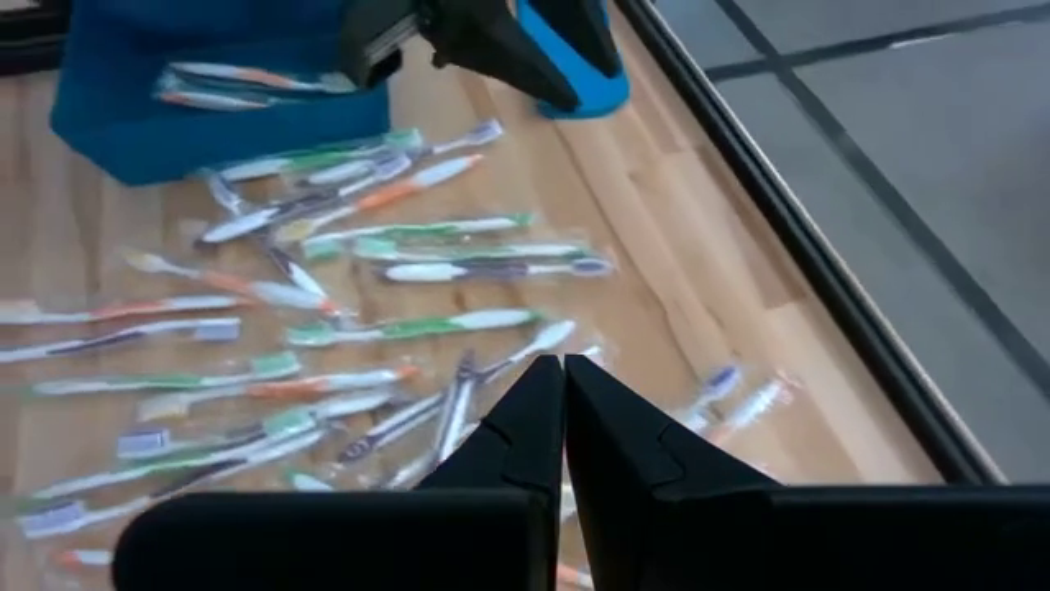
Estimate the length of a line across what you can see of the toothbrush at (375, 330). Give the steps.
Real size ≈ 18.9 cm
Edges: (286, 338), (542, 316)
Size in the image = √((542 − 286)² + (338 − 316)²) = 257 px
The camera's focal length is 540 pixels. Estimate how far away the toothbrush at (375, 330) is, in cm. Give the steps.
Distance = focal length × real size ÷ size in the image = 540 × 18.9 ÷ 257 = 39.7 cm
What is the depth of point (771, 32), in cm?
196.9
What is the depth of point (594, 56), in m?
0.289
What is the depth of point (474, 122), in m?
0.503
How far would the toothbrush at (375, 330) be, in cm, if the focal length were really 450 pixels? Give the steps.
Distance = focal length × real size ÷ size in the image = 450 × 18.9 ÷ 257 = 33.1 cm
